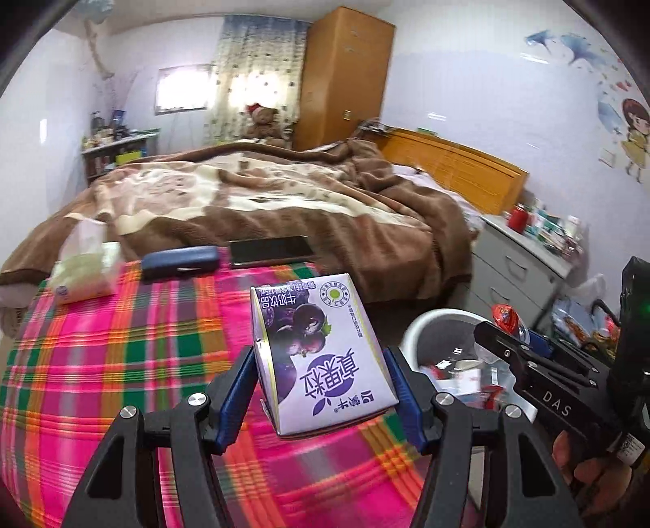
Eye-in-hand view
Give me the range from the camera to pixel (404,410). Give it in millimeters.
82 mm, roughly.

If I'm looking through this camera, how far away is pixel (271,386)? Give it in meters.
0.088 m from the camera.

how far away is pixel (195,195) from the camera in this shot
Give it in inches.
Pixel (195,195) sits about 29.7 in away.

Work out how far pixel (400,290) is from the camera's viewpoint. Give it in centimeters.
Close to 79.5 cm.

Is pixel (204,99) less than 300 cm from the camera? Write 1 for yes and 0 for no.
1

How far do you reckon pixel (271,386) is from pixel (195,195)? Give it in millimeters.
Just about 865 mm.

